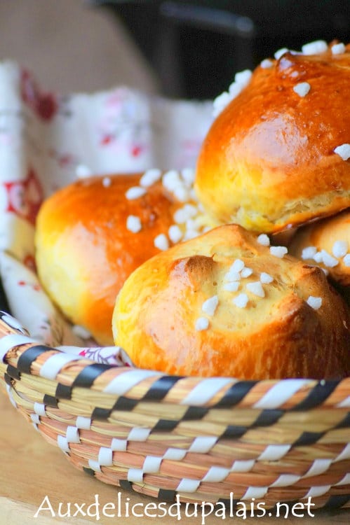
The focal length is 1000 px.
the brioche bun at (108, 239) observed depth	45.1 cm.
